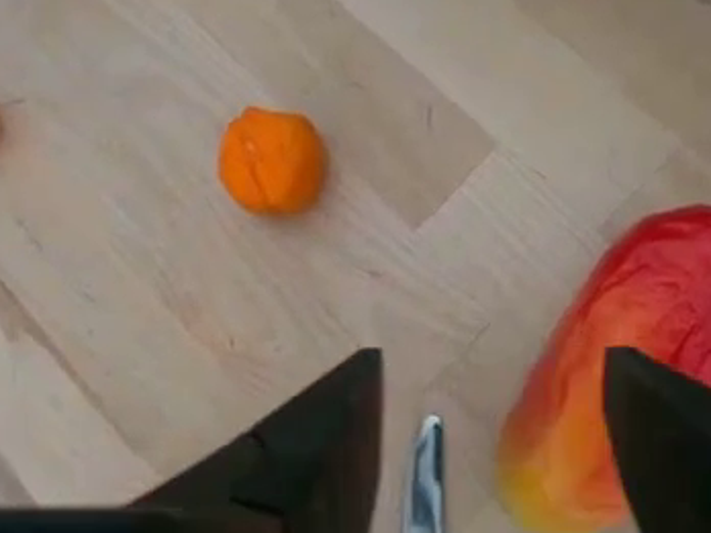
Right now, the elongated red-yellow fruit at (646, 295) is 4 inches from the gripper tips.
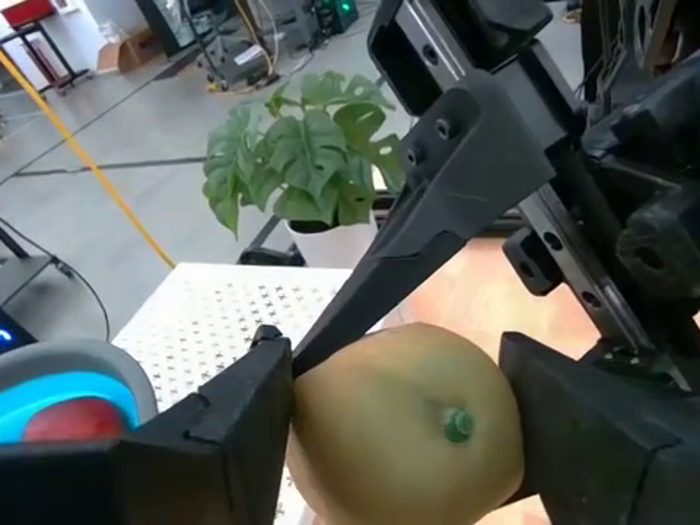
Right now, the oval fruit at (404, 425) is 1 inch from the gripper tips.
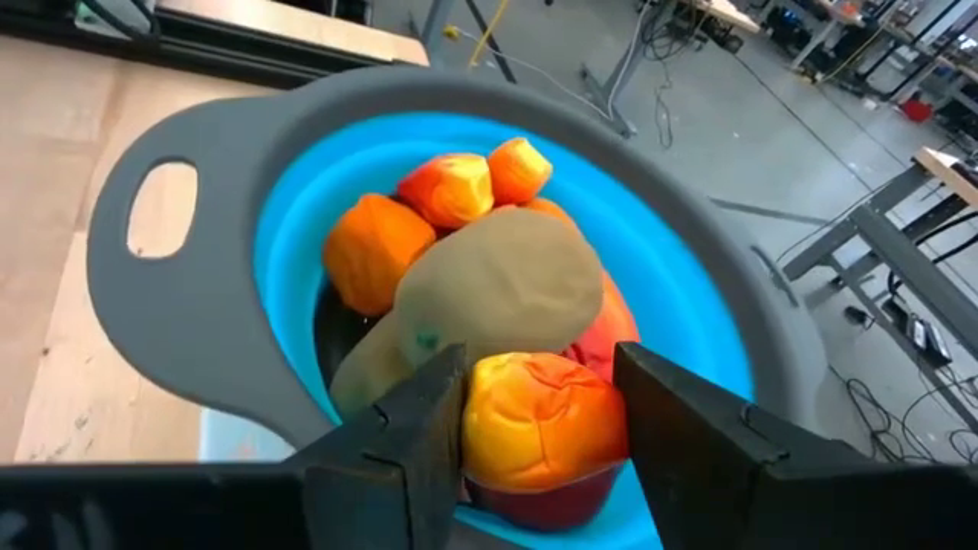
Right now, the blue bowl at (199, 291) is 3 inches from the gripper tips.
